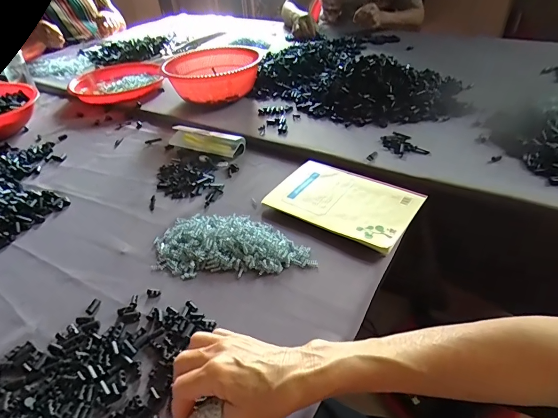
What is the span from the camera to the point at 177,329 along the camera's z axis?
1.335 ft

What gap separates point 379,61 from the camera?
80.4 cm

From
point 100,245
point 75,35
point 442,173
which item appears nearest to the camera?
point 100,245

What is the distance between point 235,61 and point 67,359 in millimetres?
790

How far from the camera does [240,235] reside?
1.654 ft

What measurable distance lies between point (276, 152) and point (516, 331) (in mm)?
510

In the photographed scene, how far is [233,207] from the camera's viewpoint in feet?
1.963

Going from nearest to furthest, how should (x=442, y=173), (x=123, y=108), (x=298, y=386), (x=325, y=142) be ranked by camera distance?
(x=298, y=386) → (x=442, y=173) → (x=325, y=142) → (x=123, y=108)

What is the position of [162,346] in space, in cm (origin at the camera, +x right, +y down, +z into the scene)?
(-12.3, 14.6, 39.3)

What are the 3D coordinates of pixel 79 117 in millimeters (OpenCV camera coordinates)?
(-511, -236, 952)

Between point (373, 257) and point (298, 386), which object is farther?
point (373, 257)

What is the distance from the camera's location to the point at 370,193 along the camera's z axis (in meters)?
0.570

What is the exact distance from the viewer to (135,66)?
1.135 m

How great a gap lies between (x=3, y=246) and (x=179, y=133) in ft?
1.220

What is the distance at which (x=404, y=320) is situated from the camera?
891 millimetres

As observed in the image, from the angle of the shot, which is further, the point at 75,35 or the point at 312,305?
the point at 75,35

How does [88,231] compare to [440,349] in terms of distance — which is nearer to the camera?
[440,349]

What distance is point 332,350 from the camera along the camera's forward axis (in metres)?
0.309

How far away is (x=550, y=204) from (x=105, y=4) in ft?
6.562

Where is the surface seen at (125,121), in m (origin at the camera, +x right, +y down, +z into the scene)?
(-0.376, -0.213, 0.908)

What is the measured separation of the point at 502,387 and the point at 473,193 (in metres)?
0.314

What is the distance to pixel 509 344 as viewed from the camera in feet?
0.958

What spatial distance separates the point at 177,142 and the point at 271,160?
21.7 cm
